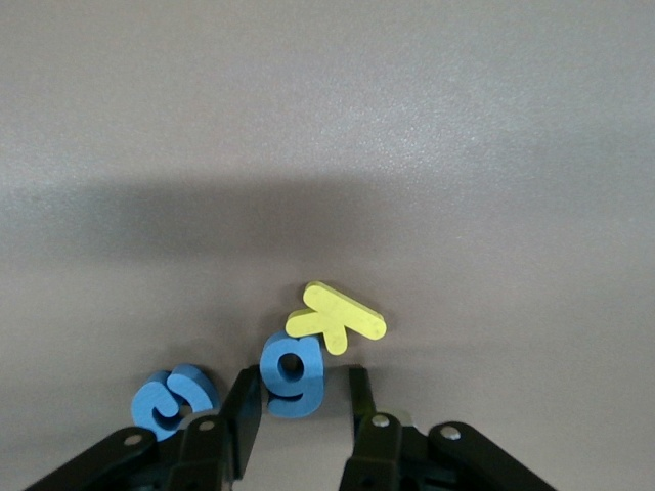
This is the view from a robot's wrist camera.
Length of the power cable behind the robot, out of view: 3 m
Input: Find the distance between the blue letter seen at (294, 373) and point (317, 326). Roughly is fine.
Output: 24 mm
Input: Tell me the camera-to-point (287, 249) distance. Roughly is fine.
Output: 145 mm
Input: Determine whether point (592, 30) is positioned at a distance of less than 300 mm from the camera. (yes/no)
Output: Yes
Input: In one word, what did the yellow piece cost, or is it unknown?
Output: Unknown
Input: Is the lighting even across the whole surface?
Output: No, there is a soft dark shadow across the left and middle, and a brighter sheen toward the upper right.
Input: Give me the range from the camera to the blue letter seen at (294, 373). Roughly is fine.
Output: 152 mm
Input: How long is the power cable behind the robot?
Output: The power cable behind the robot is 3 m long.
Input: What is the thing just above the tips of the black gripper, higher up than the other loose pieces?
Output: It is a yellow letter that looks like a k, turned on its side.
